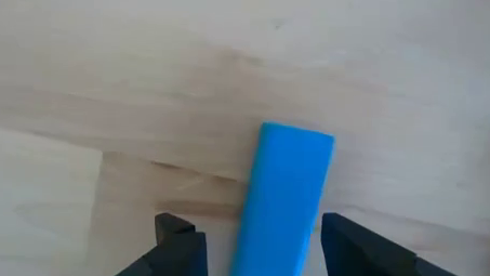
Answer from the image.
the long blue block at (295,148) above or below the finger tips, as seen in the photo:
above
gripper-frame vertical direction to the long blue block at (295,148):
up
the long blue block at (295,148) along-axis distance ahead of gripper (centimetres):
2.0
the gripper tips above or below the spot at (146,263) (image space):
above
